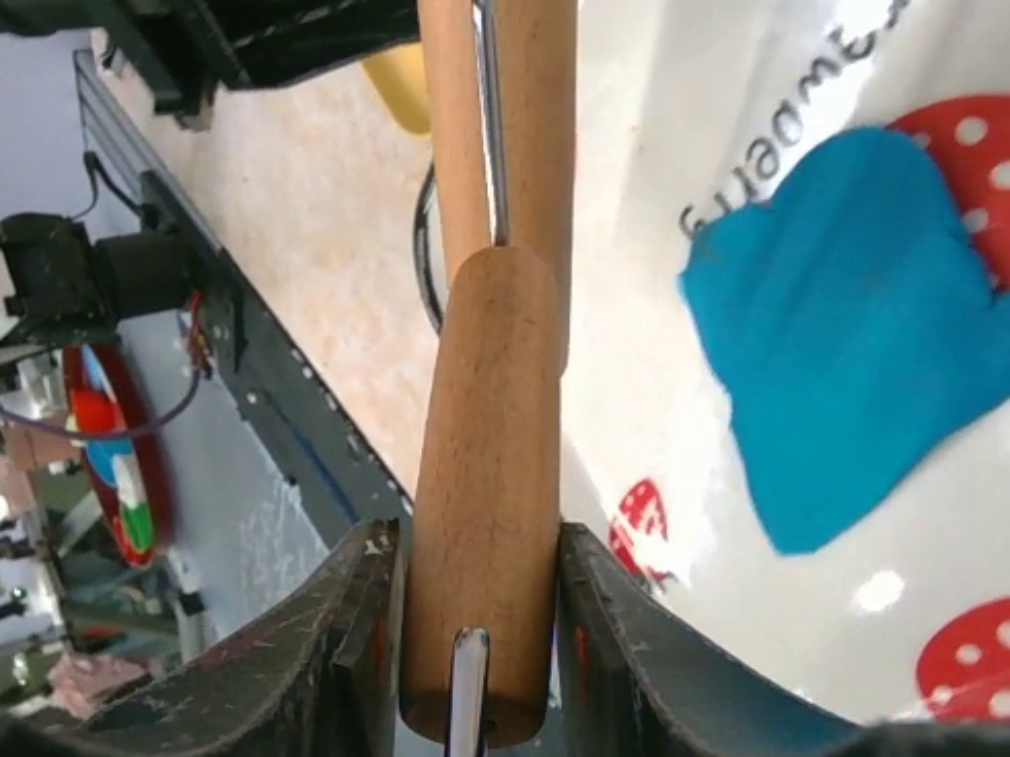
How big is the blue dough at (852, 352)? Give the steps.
True size ≈ 7.8 cm
Edges: (749, 208), (925, 454)
Size in the image = √((925 - 749)² + (454 - 208)²) = 302 px
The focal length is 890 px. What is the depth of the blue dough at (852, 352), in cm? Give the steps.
Distance from the camera = focal length · true size / size in the image = 890 · 7.8 / 302 = 23.0 cm
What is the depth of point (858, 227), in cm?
21.4
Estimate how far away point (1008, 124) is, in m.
0.182
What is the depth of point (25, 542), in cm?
306.6
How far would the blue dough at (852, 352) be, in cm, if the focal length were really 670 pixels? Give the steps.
Distance from the camera = focal length · true size / size in the image = 670 · 7.8 / 302 = 17.3 cm
